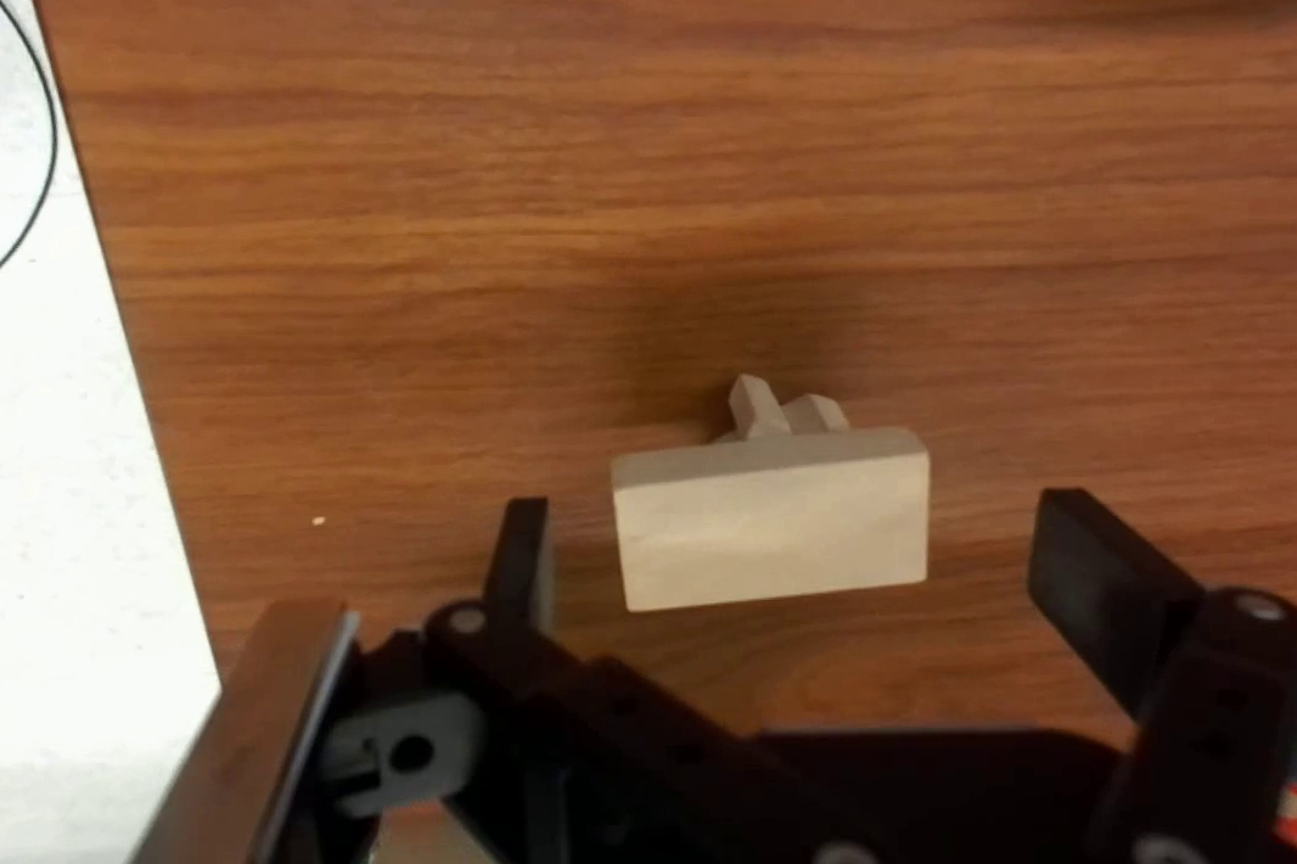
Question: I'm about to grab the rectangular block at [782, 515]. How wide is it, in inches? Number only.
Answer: 1.2

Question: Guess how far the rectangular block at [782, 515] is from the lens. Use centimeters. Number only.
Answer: 16.2

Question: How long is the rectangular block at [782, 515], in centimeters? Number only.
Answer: 5.6

